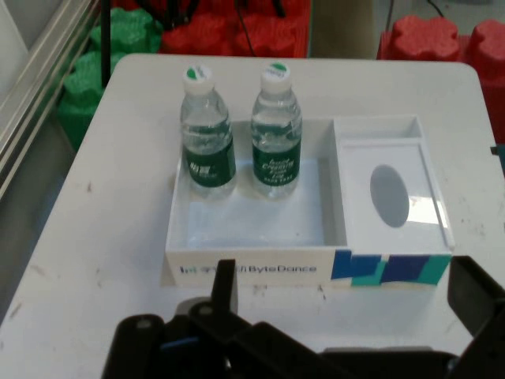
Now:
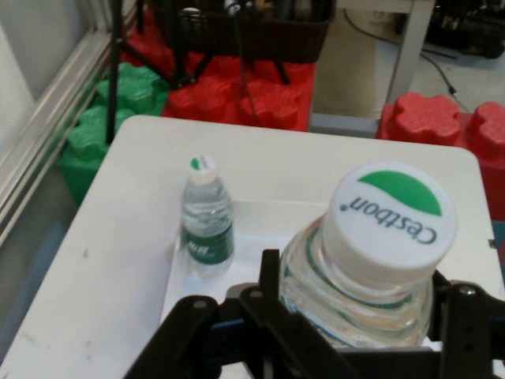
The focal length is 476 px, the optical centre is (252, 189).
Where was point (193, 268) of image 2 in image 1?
[196, 192]
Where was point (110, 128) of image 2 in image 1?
[106, 72]
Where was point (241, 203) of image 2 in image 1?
[241, 124]
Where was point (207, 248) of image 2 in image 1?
[208, 168]
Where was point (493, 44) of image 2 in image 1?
out of view
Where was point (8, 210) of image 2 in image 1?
[11, 153]
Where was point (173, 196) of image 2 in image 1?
[173, 128]
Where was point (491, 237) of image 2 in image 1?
[494, 145]
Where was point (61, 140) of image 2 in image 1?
[58, 87]
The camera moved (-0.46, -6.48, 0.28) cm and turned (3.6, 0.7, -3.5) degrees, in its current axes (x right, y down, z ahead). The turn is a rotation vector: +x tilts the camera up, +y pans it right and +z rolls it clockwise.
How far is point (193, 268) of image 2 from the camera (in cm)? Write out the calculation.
Same point in image 1: (196, 192)
Lens distortion: small
With the camera's turn undone = (196, 192) rotated by (-3.6, -0.7, 3.5) degrees = (189, 218)
Shift in y = 218 - 268 = -50 px
Pixels from centre = 218 - 189 = 29 px
Depth = (focal length * move down - pixels from centre * move ahead) / shift = (476 * (-6.48) - 29 * 0.28) / (-50) = (-3084.48 - 8.12) / (-50) = -3092.6 / (-50) = 61.9 cm
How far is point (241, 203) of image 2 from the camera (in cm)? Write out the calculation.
Same point in image 1: (241, 124)
Lens distortion: small
With the camera's turn undone = (241, 124) rotated by (-3.6, -0.7, 3.5) degrees = (238, 153)
Shift in y = 153 - 203 = -50 px
Pixels from centre = 153 - 189 = -36 px
Depth = (focal length * move down - pixels from centre * move ahead) / shift = (476 * (-6.48) - (-36) * 0.28) / (-50) = (-3084.48 - (-10.08)) / (-50) = -3074.4 / (-50) = 61.5 cm
